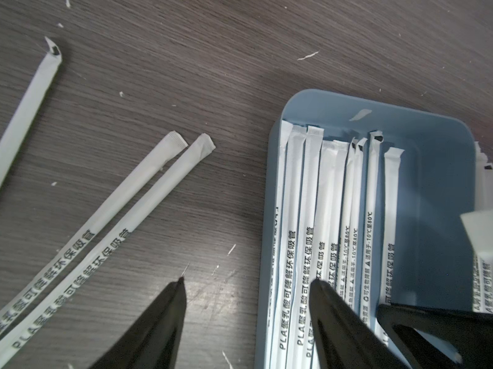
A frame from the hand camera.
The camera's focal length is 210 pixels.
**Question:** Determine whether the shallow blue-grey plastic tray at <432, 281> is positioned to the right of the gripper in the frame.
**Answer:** Yep.

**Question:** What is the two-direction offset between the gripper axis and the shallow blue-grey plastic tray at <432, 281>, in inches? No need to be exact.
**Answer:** Shift 7 inches right and 3 inches down.

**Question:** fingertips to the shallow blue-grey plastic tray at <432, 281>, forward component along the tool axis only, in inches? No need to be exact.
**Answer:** Around 3 inches to go.

